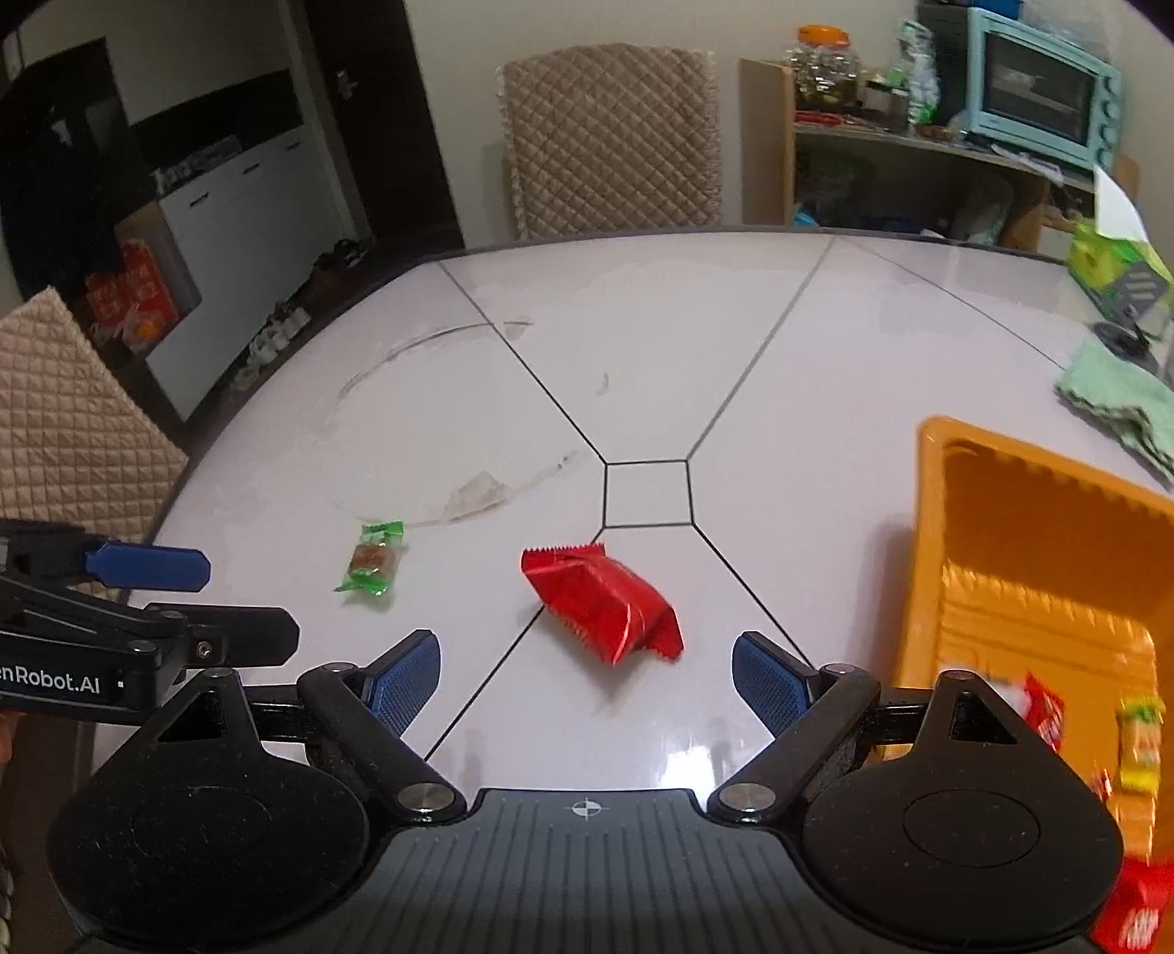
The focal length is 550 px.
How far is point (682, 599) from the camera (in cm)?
24.5
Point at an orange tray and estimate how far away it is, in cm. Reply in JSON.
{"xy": [1041, 558], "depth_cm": 19.7}
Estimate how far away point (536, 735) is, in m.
0.21
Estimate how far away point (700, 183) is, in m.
0.96
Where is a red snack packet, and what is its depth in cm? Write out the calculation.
Pixel: (605, 604)
Edge pixels: (548, 549), (657, 652)
Apparent size = sqrt((657 - 548)^2 + (652 - 549)^2) = 150 px
Physical size ≈ 6.3 cm
Distance from the camera = focal length * physical size / apparent size = 550 * 6.3 / 150 = 23.1 cm
